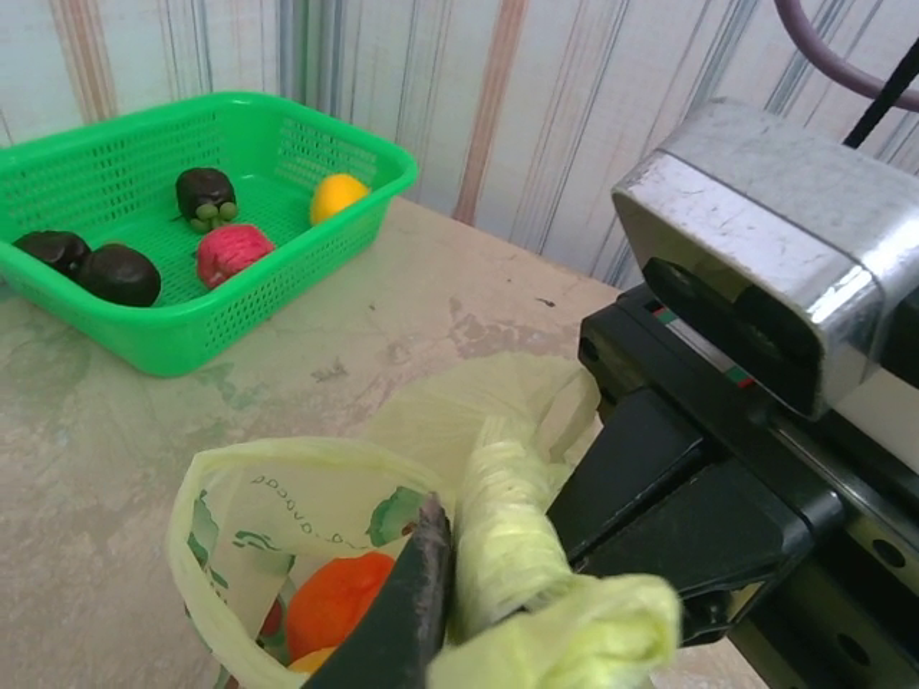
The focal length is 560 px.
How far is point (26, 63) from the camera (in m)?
0.458
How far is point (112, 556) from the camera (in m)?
0.339
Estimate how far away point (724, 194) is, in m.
0.085
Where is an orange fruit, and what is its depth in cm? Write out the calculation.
Position in the image: (339, 190)
Opposite edges: (311, 207), (358, 180)
Span in pixels = √((358 − 311)² + (207 − 180)²) = 54 px
Real span ≈ 6.0 cm
Distance = focal length × real span ÷ span in pixels = 560 × 6.0 ÷ 54 = 62.2 cm
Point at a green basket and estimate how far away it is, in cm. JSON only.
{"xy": [101, 180], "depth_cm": 53.3}
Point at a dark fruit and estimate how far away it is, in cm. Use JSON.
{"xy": [117, 273], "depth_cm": 44.5}
